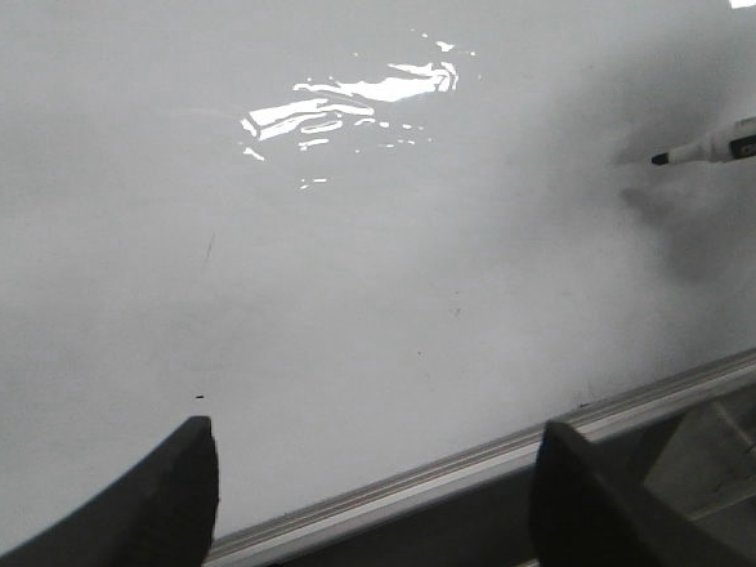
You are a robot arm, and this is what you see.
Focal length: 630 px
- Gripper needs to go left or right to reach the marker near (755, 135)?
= right
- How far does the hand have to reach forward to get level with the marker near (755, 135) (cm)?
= 14.7
